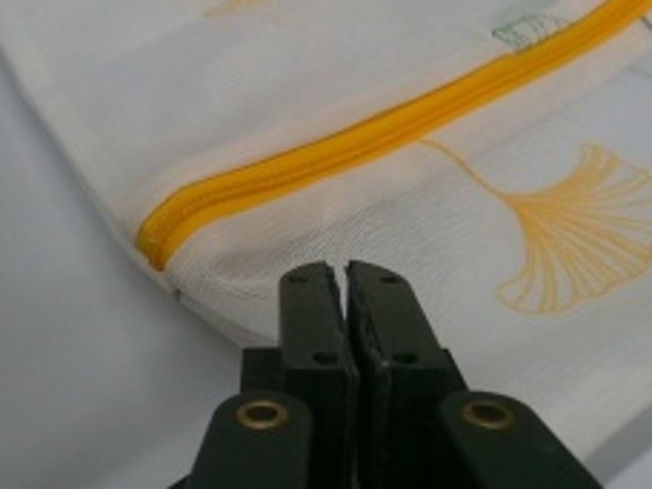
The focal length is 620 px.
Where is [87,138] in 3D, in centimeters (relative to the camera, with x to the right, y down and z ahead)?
(-6.2, -2.8, 15.9)

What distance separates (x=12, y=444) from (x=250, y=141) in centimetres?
8.8

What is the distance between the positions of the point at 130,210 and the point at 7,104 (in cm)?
6.2

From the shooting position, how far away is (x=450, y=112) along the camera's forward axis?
0.168m

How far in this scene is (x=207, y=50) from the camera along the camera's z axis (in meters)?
0.181

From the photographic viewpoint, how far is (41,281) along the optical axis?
136 millimetres

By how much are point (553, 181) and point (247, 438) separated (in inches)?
4.47

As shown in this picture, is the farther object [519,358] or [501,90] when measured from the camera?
[501,90]

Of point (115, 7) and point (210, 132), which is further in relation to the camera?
point (115, 7)

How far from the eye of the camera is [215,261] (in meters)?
0.123

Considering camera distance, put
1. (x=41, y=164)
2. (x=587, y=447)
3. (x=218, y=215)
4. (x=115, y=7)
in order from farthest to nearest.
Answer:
(x=115, y=7), (x=41, y=164), (x=218, y=215), (x=587, y=447)

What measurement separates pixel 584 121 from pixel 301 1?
8.9cm

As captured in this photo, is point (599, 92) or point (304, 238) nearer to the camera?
point (304, 238)

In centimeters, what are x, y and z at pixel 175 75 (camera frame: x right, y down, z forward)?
(-4.3, -4.7, 17.5)

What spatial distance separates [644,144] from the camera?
0.548 feet

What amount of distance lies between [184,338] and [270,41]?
100 mm

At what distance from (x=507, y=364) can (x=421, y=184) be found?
0.052m

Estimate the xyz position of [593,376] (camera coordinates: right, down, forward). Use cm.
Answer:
(4.6, 2.3, 11.0)

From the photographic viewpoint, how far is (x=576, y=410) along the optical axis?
104 millimetres

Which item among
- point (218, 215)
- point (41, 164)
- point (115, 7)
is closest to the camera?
point (218, 215)

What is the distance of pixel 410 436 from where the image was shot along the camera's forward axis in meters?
0.076

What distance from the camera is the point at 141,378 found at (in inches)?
4.81

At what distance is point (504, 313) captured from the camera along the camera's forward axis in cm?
12.2
